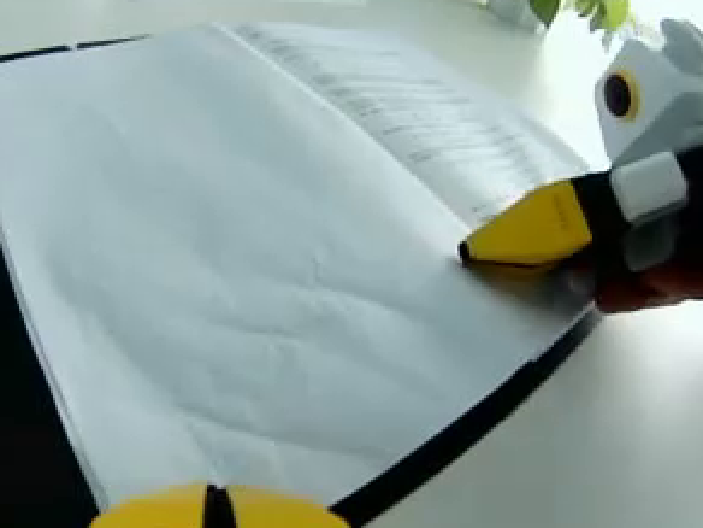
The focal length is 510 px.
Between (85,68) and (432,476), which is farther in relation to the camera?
(85,68)

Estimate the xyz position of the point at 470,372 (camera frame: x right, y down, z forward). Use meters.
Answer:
(0.044, 0.038, 0.175)

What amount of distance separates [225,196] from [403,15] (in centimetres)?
47.2

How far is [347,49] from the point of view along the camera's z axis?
14.58 inches

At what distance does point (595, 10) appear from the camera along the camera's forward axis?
0.821 m

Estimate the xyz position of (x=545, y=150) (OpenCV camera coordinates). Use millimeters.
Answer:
(143, -78, 341)

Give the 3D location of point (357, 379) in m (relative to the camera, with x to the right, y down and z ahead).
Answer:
(0.003, 0.036, 0.159)

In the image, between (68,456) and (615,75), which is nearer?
(68,456)

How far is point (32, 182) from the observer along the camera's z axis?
17.7 centimetres

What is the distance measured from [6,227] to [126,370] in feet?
0.258

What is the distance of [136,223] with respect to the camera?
0.178 metres

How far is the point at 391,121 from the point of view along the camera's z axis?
29.0 centimetres

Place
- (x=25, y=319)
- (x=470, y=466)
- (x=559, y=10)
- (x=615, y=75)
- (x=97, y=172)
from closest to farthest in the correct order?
(x=25, y=319), (x=470, y=466), (x=97, y=172), (x=615, y=75), (x=559, y=10)

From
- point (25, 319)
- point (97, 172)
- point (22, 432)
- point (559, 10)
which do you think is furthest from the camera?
point (559, 10)

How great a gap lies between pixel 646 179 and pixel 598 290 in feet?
0.192

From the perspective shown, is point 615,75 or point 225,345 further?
point 615,75

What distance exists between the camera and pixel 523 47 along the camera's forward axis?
67.2 cm

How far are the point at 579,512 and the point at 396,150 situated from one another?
0.193m

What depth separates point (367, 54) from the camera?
381 millimetres

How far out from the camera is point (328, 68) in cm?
32.1

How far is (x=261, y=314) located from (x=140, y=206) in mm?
69

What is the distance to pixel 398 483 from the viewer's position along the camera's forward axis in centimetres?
14.1

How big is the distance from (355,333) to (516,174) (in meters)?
0.176
